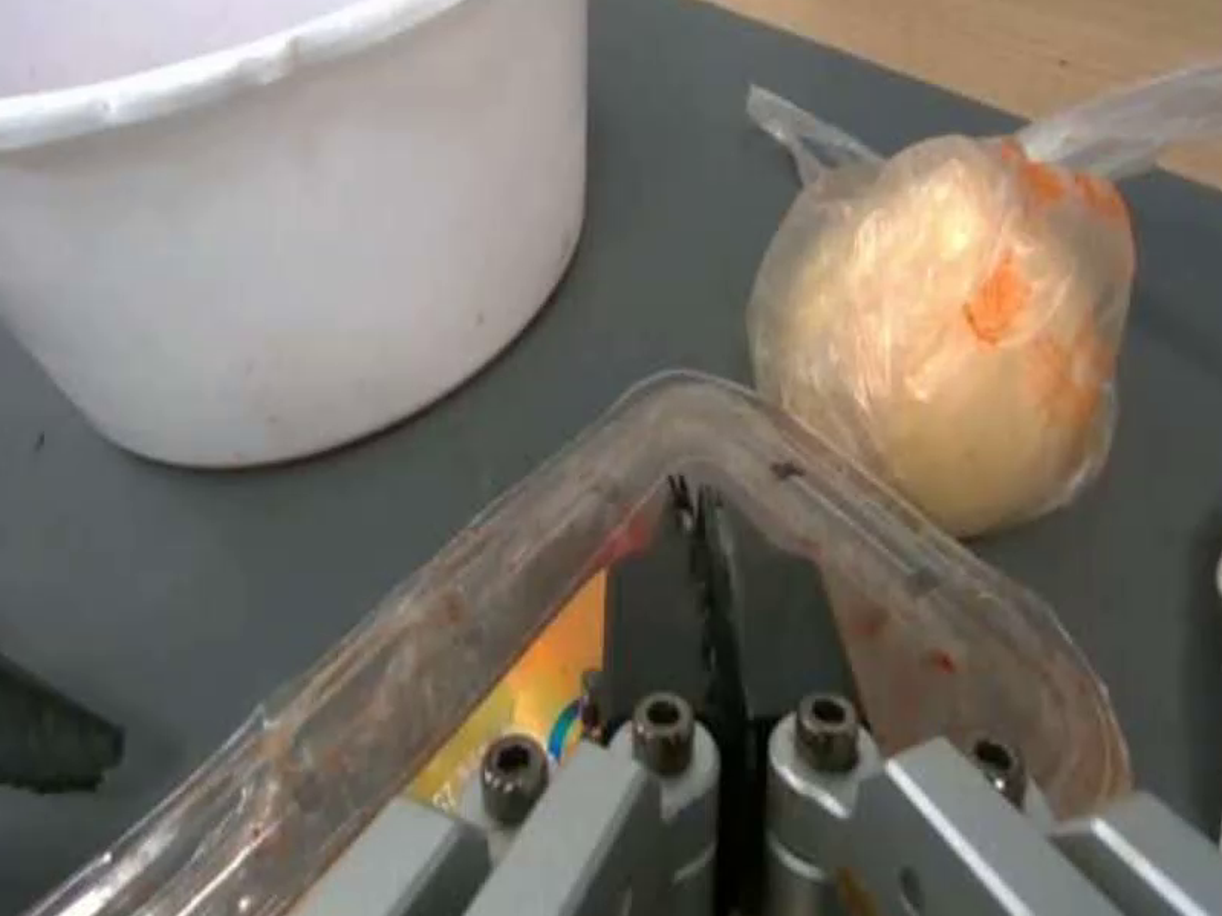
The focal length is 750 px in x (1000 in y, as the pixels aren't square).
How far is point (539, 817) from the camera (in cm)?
7.6
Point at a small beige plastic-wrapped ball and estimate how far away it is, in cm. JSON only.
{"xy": [945, 286], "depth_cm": 15.9}
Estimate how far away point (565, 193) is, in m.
0.249
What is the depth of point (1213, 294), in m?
0.222
